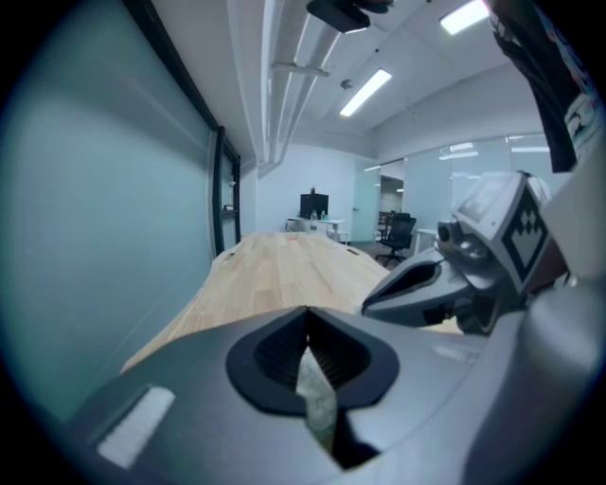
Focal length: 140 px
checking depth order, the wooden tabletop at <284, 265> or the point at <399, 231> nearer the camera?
The wooden tabletop
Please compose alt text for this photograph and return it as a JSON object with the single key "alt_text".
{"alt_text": "Fisheye view from a robotic gripper over a long wooden table in a bright room with glass partitions."}
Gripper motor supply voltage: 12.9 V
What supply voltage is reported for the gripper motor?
The reported gripper motor supply voltage is 12.9 V.
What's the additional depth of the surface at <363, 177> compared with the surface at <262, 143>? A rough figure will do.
163 centimeters
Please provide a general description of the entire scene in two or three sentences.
The photograph presents a wide-angle view along a long, light wooden table, with a grey and black gripper in the foreground and another piece of robotic equipment bearing a black-and-white marker on the right. Frosted glass panels line the left side, while a dark monitor, a desk and a dark office chair are visible at the far end. Pipes and bright rectangular lights are mounted on the ceiling.
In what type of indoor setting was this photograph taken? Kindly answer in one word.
Office
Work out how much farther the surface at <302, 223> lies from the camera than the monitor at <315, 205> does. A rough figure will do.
74 centimeters
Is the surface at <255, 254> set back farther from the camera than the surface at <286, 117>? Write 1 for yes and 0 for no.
0
